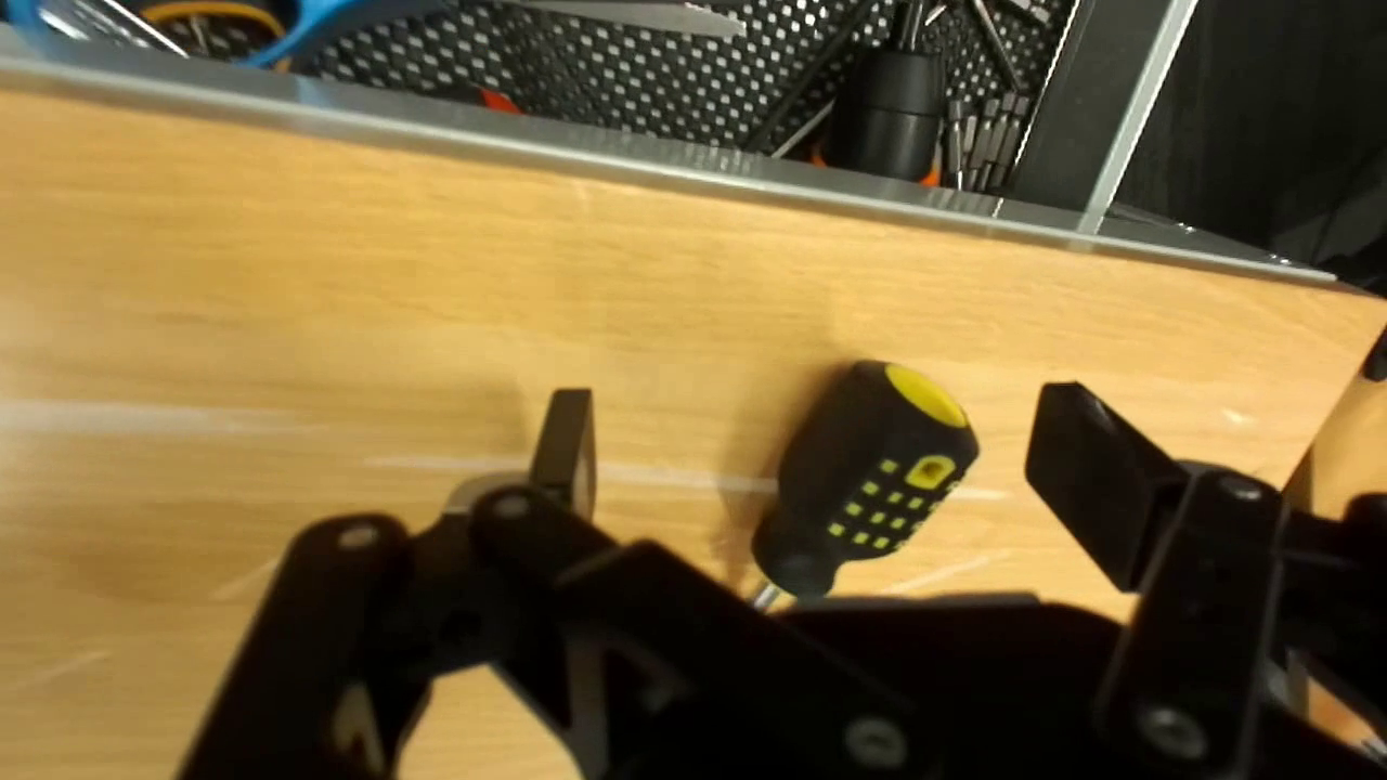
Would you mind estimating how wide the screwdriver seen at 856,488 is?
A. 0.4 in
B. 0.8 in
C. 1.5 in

C

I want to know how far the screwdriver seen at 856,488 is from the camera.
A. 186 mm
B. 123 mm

A

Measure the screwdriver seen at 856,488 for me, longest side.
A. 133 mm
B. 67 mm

B

